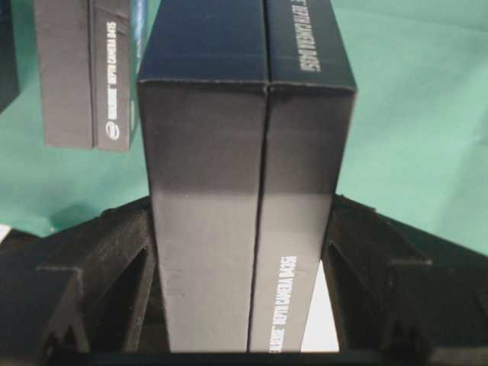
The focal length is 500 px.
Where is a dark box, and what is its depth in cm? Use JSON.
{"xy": [248, 88], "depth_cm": 10.5}
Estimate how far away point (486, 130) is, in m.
0.419
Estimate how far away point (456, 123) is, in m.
0.416
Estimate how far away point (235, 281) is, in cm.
15.2
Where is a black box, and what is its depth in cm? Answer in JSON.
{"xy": [11, 84], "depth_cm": 38.0}
